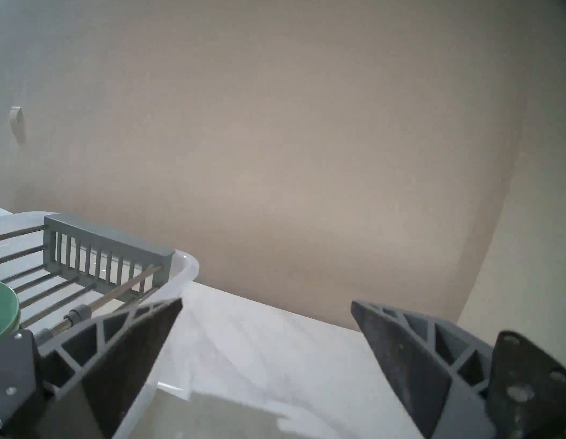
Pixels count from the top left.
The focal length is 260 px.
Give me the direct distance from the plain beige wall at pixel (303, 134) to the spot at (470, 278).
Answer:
33.5 in
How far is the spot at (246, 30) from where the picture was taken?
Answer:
35.2 in
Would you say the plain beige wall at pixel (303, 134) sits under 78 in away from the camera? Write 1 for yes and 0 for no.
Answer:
1
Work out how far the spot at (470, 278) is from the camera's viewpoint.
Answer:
37.7 in
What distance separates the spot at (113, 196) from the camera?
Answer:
40.4 in
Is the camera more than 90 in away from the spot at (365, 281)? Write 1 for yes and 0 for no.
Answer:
0
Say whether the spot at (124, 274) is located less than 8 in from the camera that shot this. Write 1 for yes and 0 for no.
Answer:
0
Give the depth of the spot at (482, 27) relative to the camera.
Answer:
31.8 in
